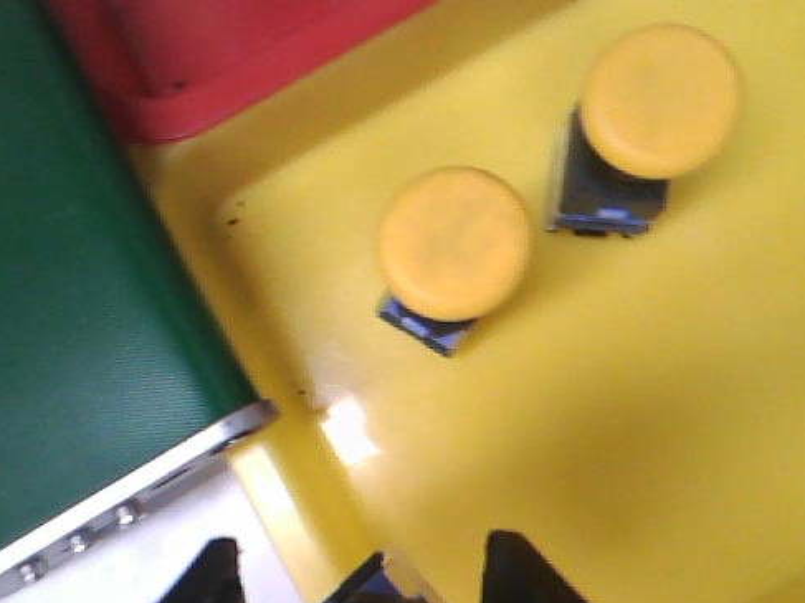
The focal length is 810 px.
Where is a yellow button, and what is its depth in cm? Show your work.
Location: (658, 108)
Edge pixels: (582, 101), (739, 101)
Size in pixels = 739 - 582 = 157 px
Actual size ≈ 3.7 cm
Distance from the camera = focal length × actual size / size in pixels = 810 × 3.7 / 157 = 19.1 cm
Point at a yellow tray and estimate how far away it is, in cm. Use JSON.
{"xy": [670, 412], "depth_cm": 26.4}
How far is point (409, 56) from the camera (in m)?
0.26
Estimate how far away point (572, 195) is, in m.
0.24
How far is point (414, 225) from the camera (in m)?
0.20
